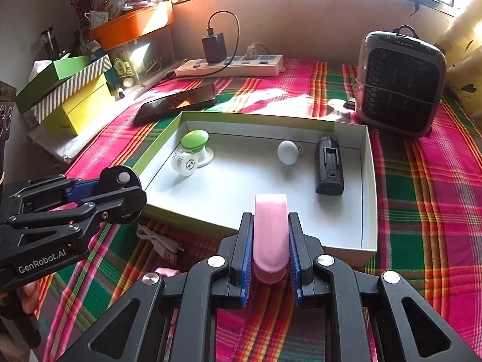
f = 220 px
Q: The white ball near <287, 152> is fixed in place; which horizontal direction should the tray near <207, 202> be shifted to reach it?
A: right
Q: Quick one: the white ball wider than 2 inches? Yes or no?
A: no
